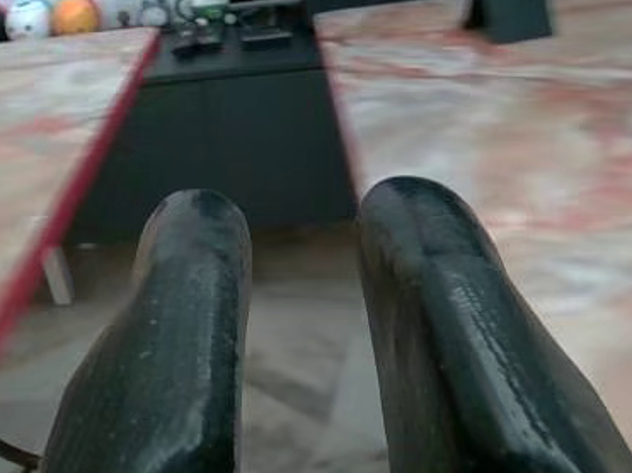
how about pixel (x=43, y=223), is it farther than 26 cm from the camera Yes.
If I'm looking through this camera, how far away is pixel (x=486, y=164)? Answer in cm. It's about 42.6 cm away.
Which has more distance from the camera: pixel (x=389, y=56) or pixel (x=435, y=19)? Pixel (x=435, y=19).
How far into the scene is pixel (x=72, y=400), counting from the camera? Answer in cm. Somewhere near 6.4 cm.
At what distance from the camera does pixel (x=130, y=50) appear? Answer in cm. The depth is 79.0 cm.
